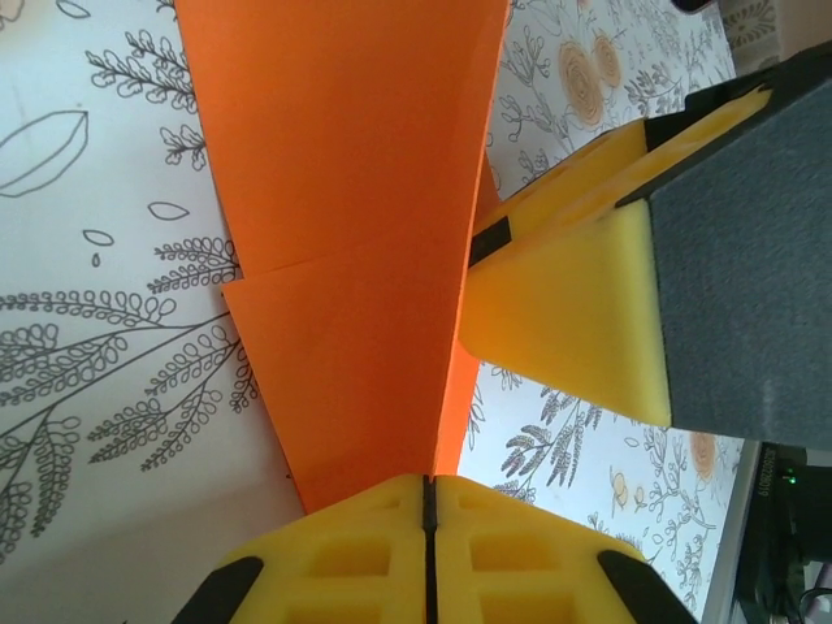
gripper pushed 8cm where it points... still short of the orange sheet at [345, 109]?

no

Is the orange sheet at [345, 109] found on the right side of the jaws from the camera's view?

no

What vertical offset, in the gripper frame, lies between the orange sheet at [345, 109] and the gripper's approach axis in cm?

up 6cm

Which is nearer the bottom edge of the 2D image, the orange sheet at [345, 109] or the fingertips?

the fingertips

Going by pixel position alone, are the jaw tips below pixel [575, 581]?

no

